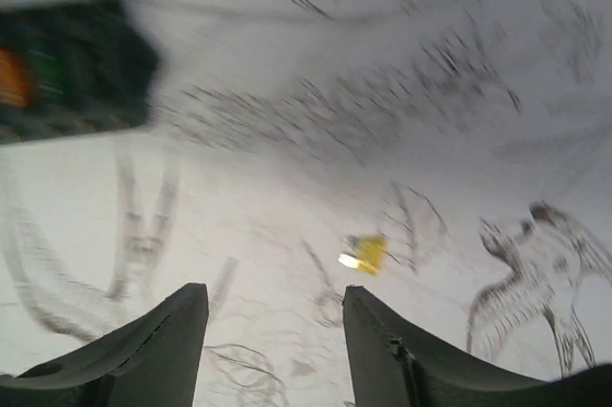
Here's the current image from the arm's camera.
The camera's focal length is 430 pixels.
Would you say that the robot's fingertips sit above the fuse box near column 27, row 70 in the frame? nope
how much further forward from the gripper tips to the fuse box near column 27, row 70 ~0.066 meters
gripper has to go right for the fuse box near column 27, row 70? nope
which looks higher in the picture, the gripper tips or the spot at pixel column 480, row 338 the gripper tips
